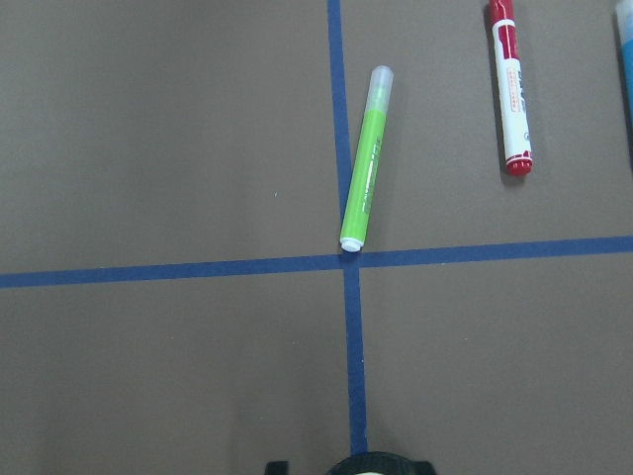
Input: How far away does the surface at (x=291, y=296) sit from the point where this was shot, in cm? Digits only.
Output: 29.5
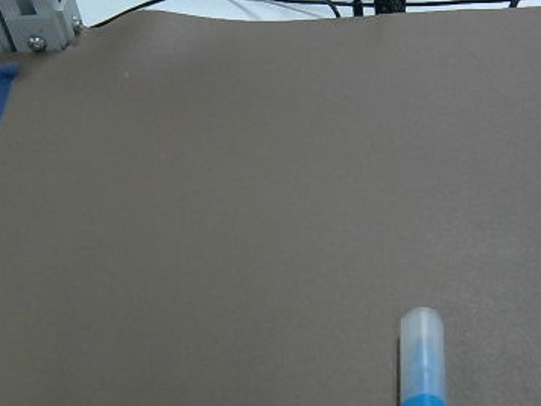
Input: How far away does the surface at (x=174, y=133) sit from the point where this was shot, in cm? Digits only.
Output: 35.9
